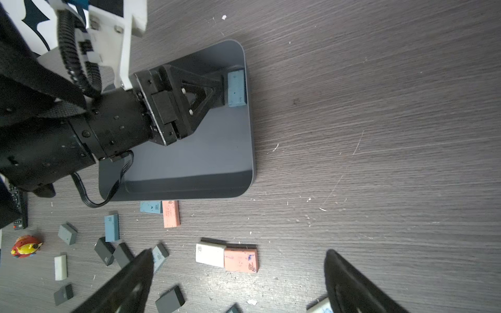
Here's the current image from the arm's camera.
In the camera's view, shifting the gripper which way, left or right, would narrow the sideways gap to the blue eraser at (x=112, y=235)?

Left.

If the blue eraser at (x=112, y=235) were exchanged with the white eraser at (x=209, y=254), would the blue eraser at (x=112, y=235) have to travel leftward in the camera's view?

No.

